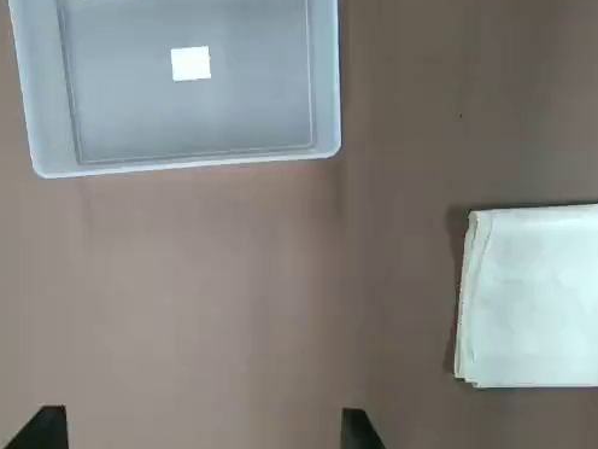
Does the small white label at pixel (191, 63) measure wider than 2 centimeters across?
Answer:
yes
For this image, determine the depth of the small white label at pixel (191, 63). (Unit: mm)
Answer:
560 millimeters
